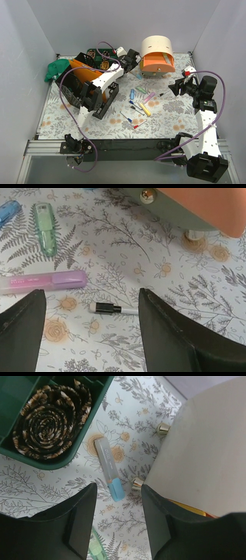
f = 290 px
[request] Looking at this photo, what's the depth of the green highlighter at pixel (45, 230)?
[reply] 0.400 meters
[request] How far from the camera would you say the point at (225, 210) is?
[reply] 0.231 meters
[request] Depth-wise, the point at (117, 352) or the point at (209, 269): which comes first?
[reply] the point at (117, 352)
